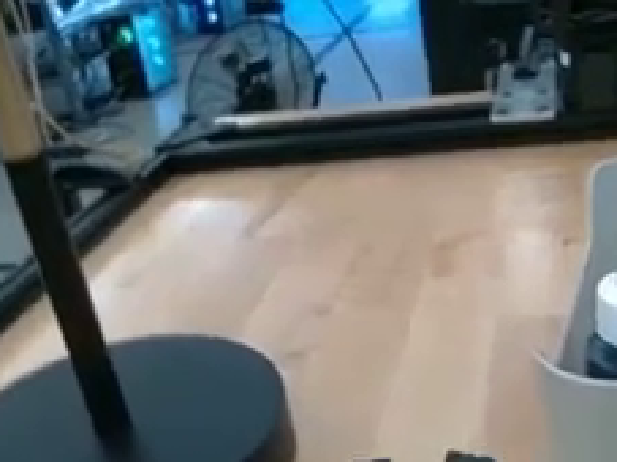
camera range to the surface at (490, 259): 52 centimetres.
camera-to-surface at (455, 6) distance: 111 centimetres.
the surface at (186, 395) observed depth: 38 centimetres.
true distance the surface at (455, 6) to the surface at (362, 188): 52 centimetres.
the surface at (362, 188) observed depth: 66 centimetres.
camera depth of the surface at (286, 308): 50 centimetres.
the surface at (259, 101) range from camera: 337 centimetres.
the surface at (150, 42) distance from viewpoint: 495 centimetres.
